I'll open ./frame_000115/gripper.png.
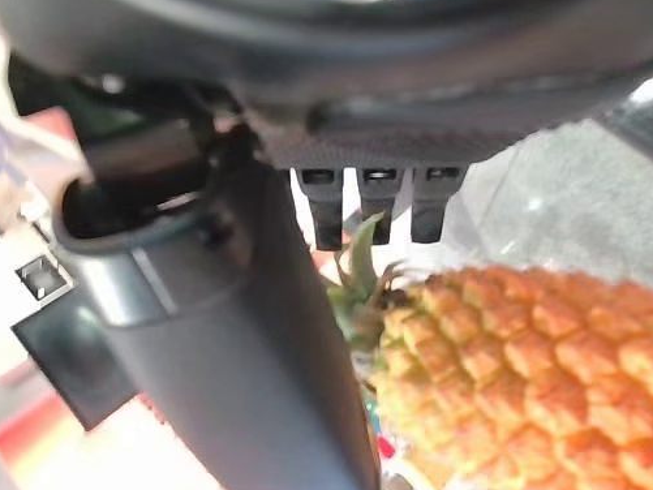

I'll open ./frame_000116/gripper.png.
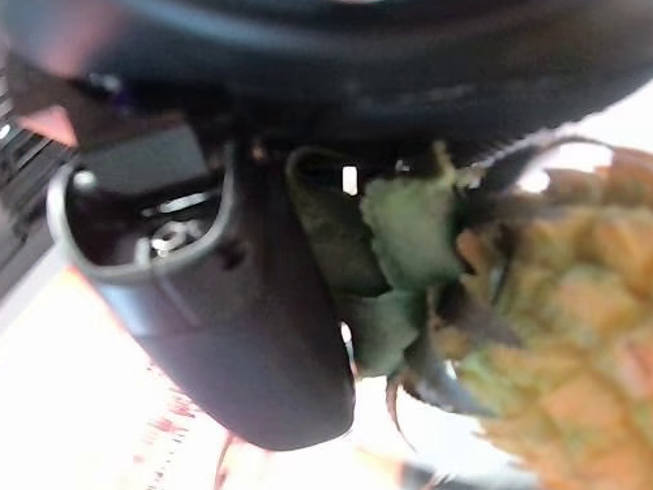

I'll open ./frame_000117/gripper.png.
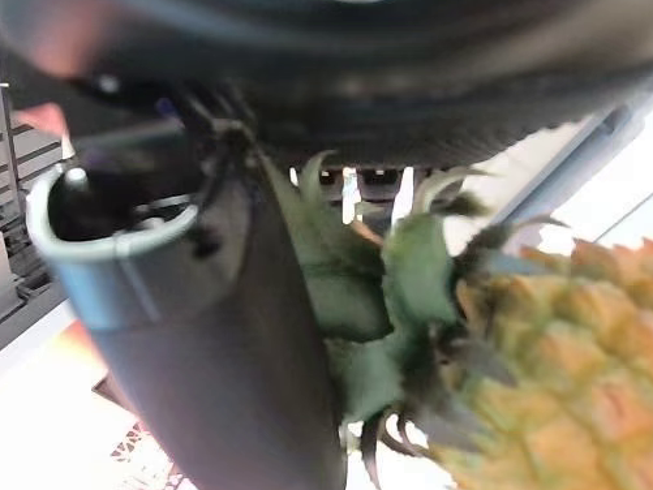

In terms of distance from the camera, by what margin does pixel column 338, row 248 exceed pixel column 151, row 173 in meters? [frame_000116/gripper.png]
0.030 metres
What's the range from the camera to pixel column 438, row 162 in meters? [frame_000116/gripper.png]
0.073 metres
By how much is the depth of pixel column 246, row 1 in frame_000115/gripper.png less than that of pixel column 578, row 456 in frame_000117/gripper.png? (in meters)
0.045 metres
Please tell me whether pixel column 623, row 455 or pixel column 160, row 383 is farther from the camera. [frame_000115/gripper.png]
pixel column 623, row 455
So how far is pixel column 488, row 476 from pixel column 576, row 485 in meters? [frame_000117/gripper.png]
0.022 metres
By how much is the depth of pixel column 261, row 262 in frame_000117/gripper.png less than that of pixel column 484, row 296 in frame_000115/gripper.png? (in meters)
0.098 metres
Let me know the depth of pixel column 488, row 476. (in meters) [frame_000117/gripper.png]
0.099 metres
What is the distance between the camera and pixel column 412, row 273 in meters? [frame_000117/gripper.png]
0.099 metres
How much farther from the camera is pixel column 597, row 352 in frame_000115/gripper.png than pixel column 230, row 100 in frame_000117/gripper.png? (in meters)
0.075 metres
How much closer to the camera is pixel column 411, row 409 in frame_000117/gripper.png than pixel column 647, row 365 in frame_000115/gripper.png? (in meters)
0.025 metres
